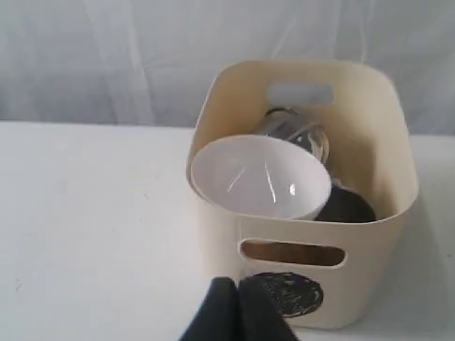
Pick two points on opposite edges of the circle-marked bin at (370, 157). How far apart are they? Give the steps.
True span: about 27.5 cm
Opposite edges: (300, 325), (303, 63)
Span in the image = sqrt((303 - 300)^2 + (325 - 63)^2) = 262 px
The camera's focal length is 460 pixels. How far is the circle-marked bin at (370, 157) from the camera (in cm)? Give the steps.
Depth = focal length * true span / span in the image = 460 * 27.5 / 262 = 48.3 cm
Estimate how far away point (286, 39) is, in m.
0.62
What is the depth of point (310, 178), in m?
0.38
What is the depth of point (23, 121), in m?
0.75
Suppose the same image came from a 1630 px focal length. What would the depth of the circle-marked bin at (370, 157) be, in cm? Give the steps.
Depth = focal length * true span / span in the image = 1630 * 27.5 / 262 = 171.1 cm
